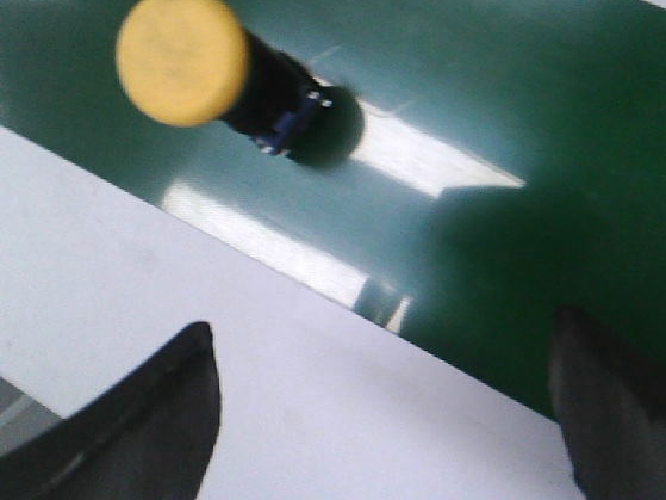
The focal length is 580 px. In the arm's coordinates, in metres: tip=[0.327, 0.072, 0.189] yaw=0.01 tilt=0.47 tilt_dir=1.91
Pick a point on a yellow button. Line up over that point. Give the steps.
Yellow button: at (184, 63)
Going straight down, the gripper lands at: (431, 307)
Gap right in the image: about -0.052 m
Gap up in the image: about 0.070 m
Image right, in the arm's axes = (cos(yaw), sin(yaw)) = (cos(0.01), sin(0.01)) = (1.000, 0.010)
Image up, in the arm's axes = (-sin(yaw), cos(yaw)) = (-0.010, 1.000)
Move = gap right * image right + gap up * image up = -0.052 * (1.000, 0.010) + 0.070 * (-0.010, 1.000) = (-0.053, 0.069) m
Target = tip + move = (0.327, 0.072) + (-0.053, 0.069) = (0.274, 0.141) m
Distance to move = sqrt((-0.053)^2 + 0.069^2) = 0.087 m
Lined up before the move (within 0.02 m)? 0.087 >= 0.02, so no
